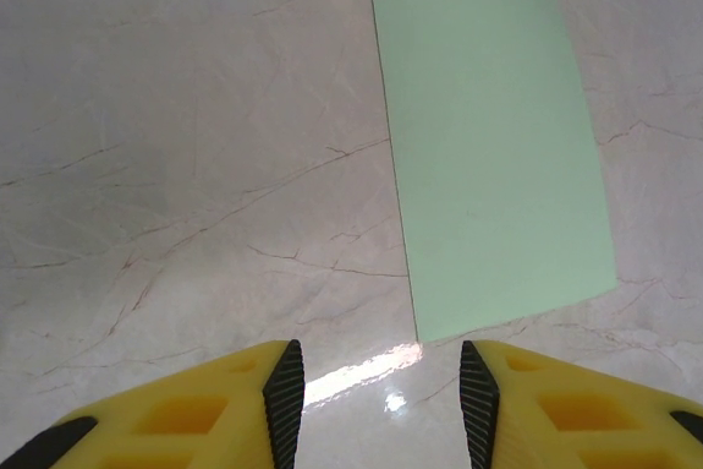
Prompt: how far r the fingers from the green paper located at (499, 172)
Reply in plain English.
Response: Distance from the fingertips to the green paper located at (499, 172): 12.7 cm.

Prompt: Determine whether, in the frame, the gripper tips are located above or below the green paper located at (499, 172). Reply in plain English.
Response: The gripper tips appear below the green paper located at (499, 172) in the frame.

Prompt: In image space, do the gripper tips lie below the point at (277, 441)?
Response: No.

